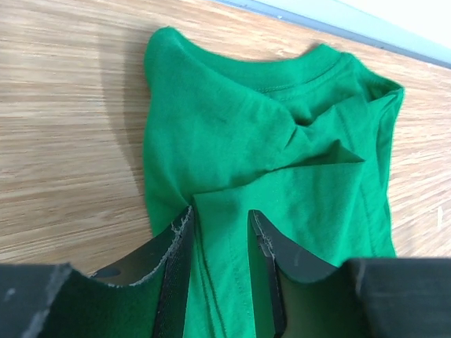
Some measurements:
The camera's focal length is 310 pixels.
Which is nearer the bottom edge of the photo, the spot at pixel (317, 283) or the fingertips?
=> the spot at pixel (317, 283)
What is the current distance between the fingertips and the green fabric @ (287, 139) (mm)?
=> 57 mm
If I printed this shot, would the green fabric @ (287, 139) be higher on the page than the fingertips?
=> yes
